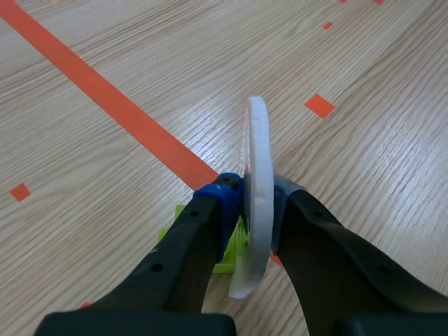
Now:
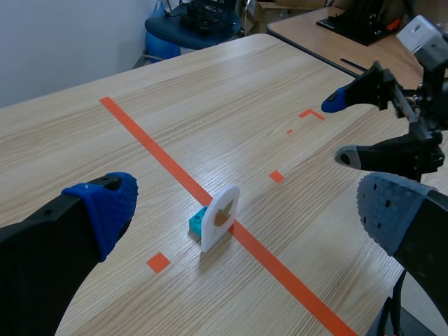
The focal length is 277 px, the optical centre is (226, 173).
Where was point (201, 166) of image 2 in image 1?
[173, 98]
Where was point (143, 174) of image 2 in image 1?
[54, 123]
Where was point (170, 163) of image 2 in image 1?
[110, 96]
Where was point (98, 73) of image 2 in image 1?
out of view
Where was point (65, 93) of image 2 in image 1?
out of view
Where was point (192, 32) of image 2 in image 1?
out of view
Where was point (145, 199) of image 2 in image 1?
[57, 175]
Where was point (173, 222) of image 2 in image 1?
[118, 222]
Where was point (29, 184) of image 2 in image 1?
out of view
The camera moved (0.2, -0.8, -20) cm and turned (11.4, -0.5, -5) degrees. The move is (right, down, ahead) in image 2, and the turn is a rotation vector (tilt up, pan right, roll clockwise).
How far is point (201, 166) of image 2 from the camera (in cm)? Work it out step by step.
In image 1: (173, 98)
Lens distortion: small
Without the rotation = (173, 98) rotated by (-11.4, 0.5, 5) degrees = (181, 151)
Shift in x = 181 - 201 = -20 px
Pixels from centre = 181 - 226 = -45 px
Depth = (focal length × move right - pixels from centre × move ahead) / shift = (277 × 0.2 - (-45) × (-20)) / (-20) = (55.4 - 900) / (-20) = -844.6 / (-20) = 42.2 cm
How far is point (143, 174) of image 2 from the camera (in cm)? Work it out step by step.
In image 1: (54, 123)
Lens distortion: small
Without the rotation = (54, 123) rotated by (-11.4, 0.5, 5) degrees = (63, 164)
Shift in x = 63 - 143 = -80 px
Pixels from centre = 63 - 226 = -163 px
Depth = (focal length × move right - pixels from centre × move ahead) / shift = (277 × 0.2 - (-163) × (-20)) / (-80) = (55.4 - 3260) / (-80) = -3204.6 / (-80) = 40.1 cm
